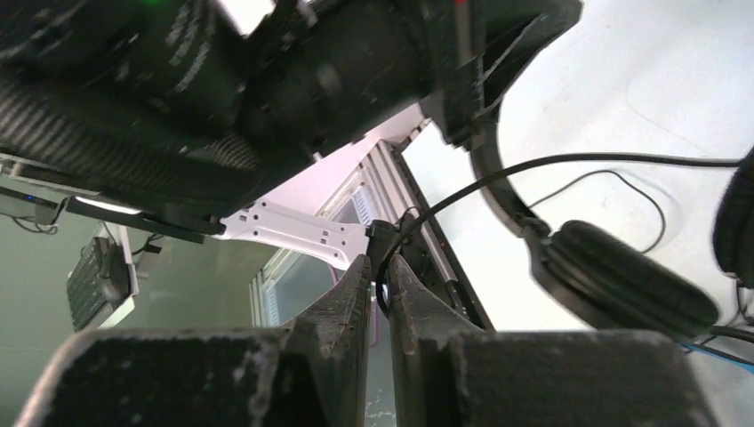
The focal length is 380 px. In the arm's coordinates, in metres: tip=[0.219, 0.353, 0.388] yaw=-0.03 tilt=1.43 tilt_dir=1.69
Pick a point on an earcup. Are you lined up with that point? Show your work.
Earcup: at (647, 297)
Going straight down, the gripper lands at: (655, 349)
Error right in the image ≈ 0.066 m, ignoring height (the point only appears left of the landing spot because of the viewpoint)
Error up in the image ≈ -0.013 m, ignoring height (the point only appears above the landing spot because of the viewpoint)
Image right, in the arm's axes = (cos(yaw), sin(yaw)) = (cos(-0.03), sin(-0.03)) = (1.000, -0.030)
Image up, in the arm's axes = (-sin(yaw), cos(yaw)) = (0.030, 1.000)
Move = error right × image right + error up × image up = 0.066 × (1.000, -0.030) + (-0.013) × (0.030, 1.000) = (0.066, -0.015) m
New position = tip + move = (0.219, 0.353) + (0.066, -0.015) = (0.285, 0.338) m
Distance to move = √(0.066² + (-0.015)²) = 0.068 m
Lined up (within 0.02 m)? 0.068 ≥ 0.02, so no
